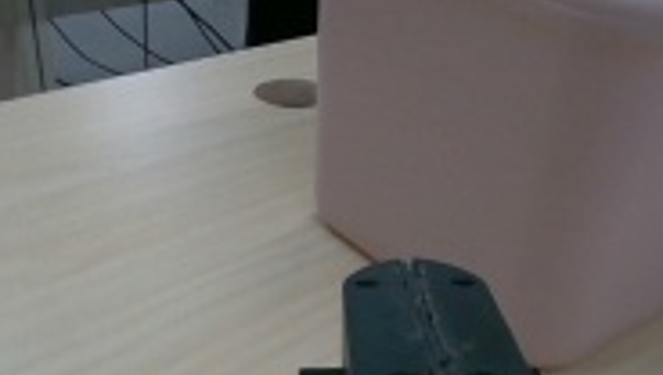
The box at <589, 70> is at a depth of 23.3 cm.
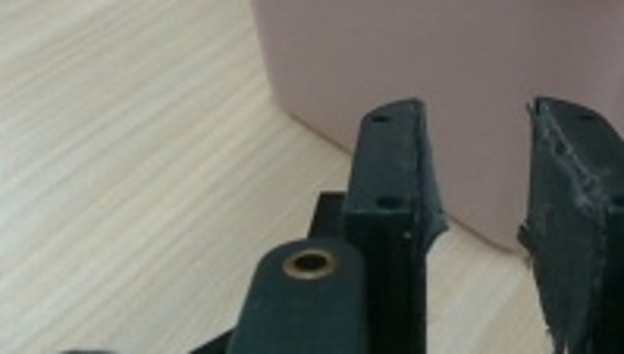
The spot at pixel <534, 20> is at a depth of 16.3 cm.
